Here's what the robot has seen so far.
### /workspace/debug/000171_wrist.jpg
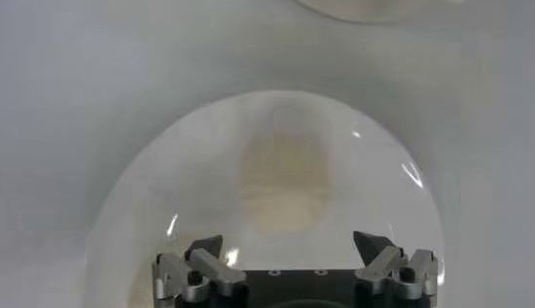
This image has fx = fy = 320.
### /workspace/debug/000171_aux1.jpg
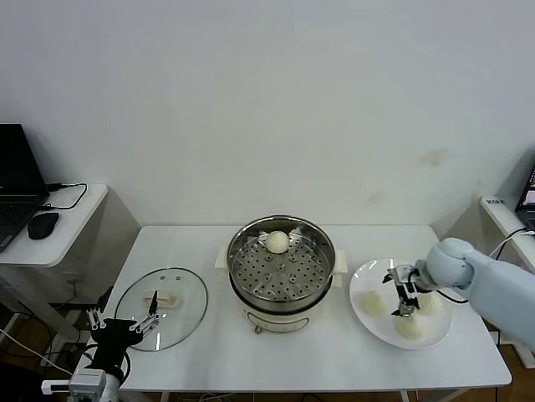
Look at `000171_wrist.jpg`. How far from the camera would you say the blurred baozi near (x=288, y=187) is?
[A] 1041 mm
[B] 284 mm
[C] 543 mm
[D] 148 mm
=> [B]
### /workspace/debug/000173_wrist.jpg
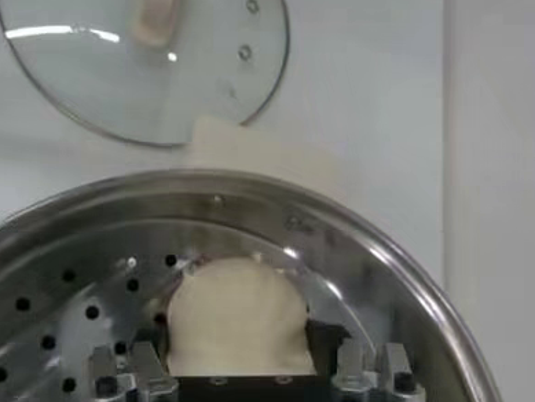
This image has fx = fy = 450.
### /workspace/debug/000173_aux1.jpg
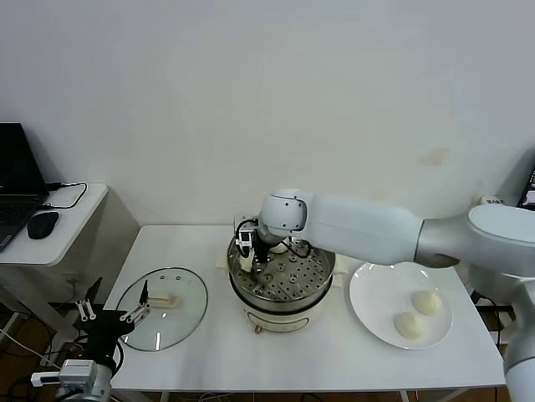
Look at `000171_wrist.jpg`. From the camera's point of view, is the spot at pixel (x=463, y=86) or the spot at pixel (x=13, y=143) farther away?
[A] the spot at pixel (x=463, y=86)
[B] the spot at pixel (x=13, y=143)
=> [A]
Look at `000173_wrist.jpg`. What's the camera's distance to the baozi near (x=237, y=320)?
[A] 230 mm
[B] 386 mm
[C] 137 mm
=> [A]
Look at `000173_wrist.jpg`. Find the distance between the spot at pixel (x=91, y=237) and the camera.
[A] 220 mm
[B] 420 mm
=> [A]
